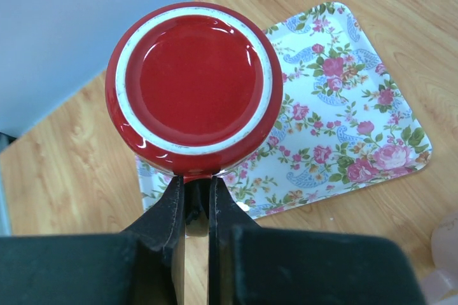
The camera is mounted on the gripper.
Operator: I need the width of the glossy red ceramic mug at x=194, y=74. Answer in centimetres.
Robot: 7.8 centimetres
